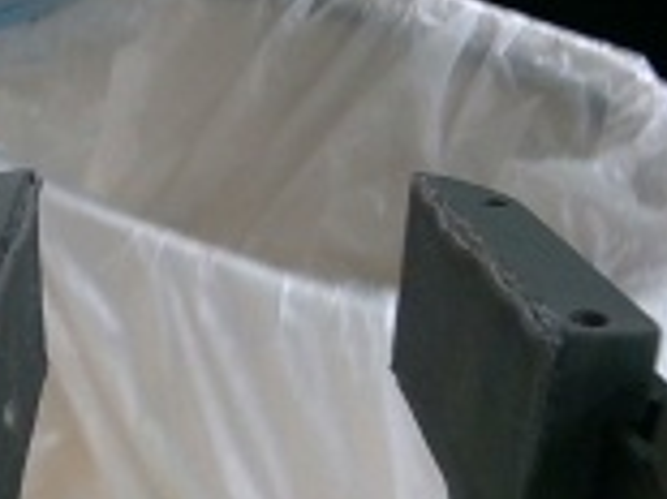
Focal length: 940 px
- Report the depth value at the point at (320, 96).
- That's 0.343 m.
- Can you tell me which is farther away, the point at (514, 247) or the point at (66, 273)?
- Farther: the point at (66, 273)
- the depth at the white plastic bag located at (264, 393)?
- About 0.181 m.
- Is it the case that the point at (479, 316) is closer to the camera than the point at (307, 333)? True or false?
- True
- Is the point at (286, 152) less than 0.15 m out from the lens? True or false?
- False
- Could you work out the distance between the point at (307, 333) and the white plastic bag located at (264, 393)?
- Approximately 0.015 m.
